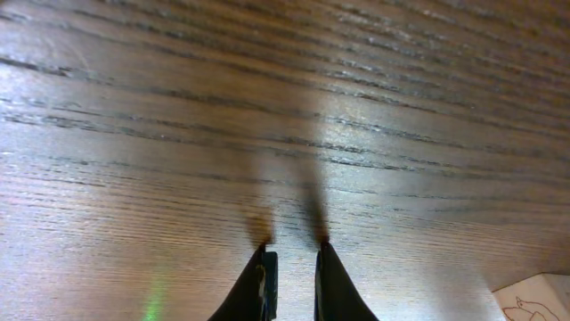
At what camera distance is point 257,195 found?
0.238 ft

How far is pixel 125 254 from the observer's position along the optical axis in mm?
90

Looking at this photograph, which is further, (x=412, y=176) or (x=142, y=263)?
(x=142, y=263)

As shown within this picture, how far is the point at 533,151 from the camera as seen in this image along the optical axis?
0.223ft

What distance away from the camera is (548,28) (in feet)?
0.15

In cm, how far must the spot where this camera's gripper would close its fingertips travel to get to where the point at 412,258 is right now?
5.1

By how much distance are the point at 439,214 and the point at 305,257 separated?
1.78 inches

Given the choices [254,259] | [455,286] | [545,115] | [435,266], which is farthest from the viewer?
[455,286]

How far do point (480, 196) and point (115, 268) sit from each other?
11.7 cm

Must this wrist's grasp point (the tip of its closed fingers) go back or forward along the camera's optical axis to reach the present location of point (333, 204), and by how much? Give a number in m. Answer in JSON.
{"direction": "back", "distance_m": 0.017}

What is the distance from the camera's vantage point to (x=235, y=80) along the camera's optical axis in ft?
0.16

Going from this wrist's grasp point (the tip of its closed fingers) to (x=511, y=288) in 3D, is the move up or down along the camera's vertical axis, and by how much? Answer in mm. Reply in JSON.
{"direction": "down", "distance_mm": 29}

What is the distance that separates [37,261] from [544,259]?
0.620ft

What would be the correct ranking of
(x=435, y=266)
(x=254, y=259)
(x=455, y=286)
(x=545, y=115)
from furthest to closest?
(x=455, y=286) → (x=435, y=266) → (x=254, y=259) → (x=545, y=115)

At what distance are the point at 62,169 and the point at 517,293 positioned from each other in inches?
7.32

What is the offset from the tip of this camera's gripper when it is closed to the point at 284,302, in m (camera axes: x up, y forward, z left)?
(-0.033, 0.041, -0.001)

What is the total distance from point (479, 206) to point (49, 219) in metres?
0.12

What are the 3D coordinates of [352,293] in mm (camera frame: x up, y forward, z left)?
(-30, 66, -15)

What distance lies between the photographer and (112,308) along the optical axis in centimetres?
12.6

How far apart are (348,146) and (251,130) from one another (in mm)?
21

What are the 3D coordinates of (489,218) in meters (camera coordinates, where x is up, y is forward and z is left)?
(-0.018, 0.091, -0.065)

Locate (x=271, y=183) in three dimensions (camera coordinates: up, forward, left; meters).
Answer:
(-0.005, 0.069, 0.003)

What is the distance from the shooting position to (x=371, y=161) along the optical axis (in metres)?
0.07

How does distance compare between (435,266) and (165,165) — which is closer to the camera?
(165,165)

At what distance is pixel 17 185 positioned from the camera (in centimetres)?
6.3

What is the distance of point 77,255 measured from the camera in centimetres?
8.8

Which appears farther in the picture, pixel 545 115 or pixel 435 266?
pixel 435 266
